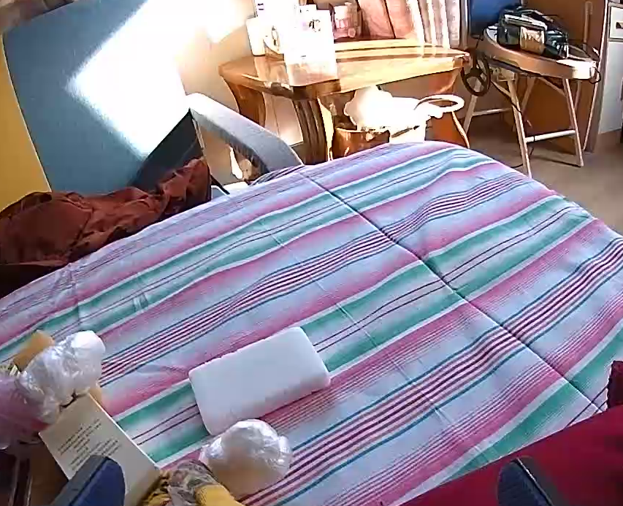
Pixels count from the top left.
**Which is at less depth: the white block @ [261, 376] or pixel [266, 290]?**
The white block @ [261, 376]

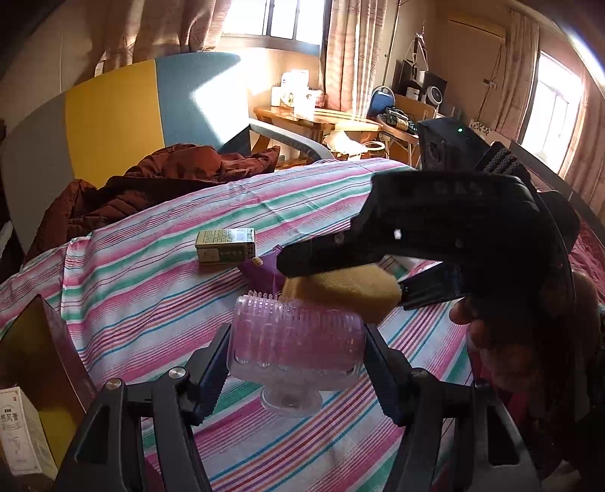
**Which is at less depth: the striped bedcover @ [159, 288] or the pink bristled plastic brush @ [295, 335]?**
The pink bristled plastic brush

